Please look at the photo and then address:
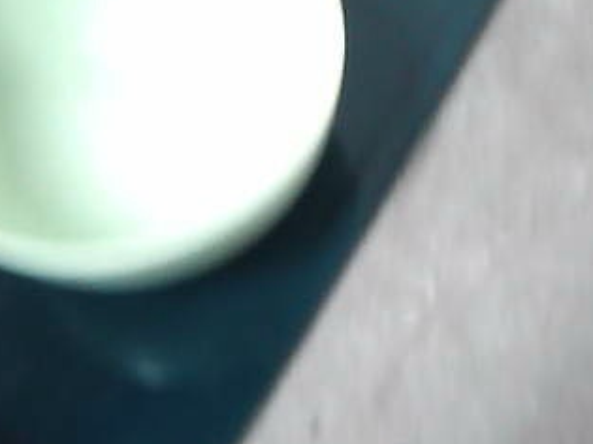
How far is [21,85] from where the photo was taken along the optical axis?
0.948 ft

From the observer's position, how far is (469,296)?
269mm

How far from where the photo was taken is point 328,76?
239mm

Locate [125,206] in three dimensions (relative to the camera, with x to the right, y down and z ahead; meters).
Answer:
(-0.057, -0.005, 0.287)

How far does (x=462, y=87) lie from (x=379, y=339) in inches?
3.83

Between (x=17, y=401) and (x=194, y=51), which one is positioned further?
(x=194, y=51)

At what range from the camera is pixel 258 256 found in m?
0.28

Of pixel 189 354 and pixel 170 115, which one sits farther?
pixel 170 115

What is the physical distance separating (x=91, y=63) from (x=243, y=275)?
0.307ft

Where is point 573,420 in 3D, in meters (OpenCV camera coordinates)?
(0.082, 0.059, 0.249)

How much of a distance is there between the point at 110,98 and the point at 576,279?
0.17 m

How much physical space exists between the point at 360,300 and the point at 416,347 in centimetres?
2.4

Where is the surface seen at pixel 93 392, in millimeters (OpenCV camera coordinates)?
(-64, 53, 265)

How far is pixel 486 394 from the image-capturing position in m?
0.26

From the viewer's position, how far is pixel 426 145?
0.965 ft

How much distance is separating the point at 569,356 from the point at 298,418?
0.278ft

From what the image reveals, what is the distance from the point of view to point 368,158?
0.29m

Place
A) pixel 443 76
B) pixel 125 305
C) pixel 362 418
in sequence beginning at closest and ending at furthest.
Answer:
1. pixel 362 418
2. pixel 125 305
3. pixel 443 76

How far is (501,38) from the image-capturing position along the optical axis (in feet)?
1.01

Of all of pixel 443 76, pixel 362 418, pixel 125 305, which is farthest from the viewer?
pixel 443 76

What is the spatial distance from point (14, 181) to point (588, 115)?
191 millimetres

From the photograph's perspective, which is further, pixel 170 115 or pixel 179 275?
pixel 170 115

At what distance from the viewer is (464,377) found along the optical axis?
0.26 m
